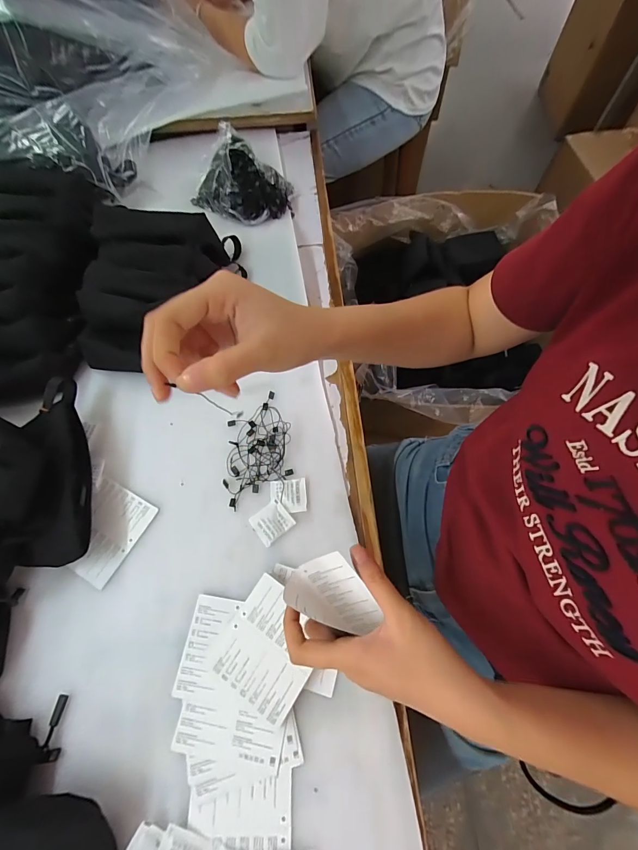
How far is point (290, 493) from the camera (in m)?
0.408
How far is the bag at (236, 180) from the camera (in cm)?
59.2
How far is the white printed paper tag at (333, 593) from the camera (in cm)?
28.1
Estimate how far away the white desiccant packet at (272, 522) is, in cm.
39.9
